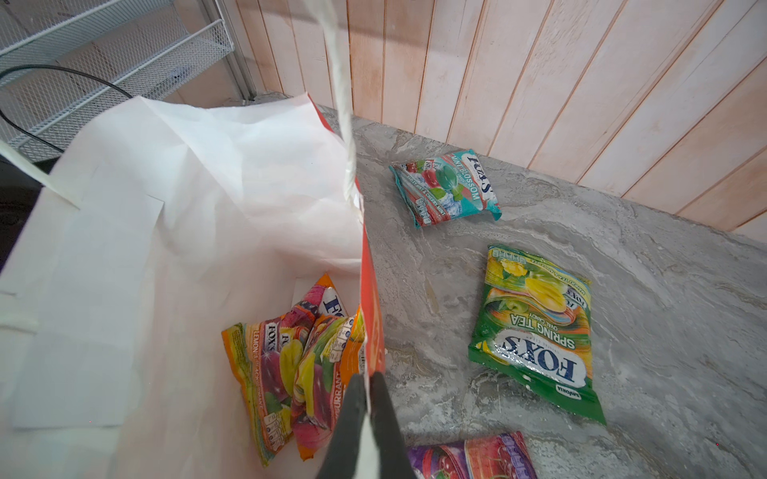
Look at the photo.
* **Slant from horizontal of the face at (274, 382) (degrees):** 30
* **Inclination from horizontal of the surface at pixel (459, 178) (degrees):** 4
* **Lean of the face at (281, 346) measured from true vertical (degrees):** 66
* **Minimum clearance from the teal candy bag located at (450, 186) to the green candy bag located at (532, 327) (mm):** 49
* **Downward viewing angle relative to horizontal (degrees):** 59
